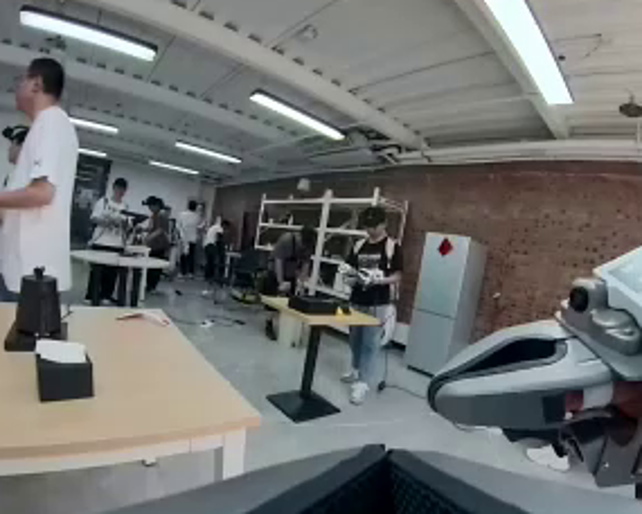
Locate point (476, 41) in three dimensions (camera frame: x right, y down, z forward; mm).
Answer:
(1120, -1688, 2222)

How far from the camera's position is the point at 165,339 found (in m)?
1.116

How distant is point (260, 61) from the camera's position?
297.3 cm

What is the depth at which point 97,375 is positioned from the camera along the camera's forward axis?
0.755 meters

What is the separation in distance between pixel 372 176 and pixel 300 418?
3.834 m

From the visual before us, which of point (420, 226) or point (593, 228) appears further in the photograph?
point (420, 226)

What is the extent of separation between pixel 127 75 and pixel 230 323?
3415 millimetres

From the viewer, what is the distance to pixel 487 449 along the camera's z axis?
1.874m

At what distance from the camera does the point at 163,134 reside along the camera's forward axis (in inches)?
231.14

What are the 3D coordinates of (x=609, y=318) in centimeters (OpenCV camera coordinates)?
(17.6, 3.6, 16.1)

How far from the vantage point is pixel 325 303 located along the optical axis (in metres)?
2.156

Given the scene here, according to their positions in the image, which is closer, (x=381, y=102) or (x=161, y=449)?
(x=161, y=449)

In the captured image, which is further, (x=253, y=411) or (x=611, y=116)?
(x=611, y=116)

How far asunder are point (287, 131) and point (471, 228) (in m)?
3.178

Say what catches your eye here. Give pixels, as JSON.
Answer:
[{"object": "box", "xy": [66, 370]}]

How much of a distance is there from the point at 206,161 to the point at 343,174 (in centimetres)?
262.5

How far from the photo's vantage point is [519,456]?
178.4 cm

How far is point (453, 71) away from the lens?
2714 millimetres
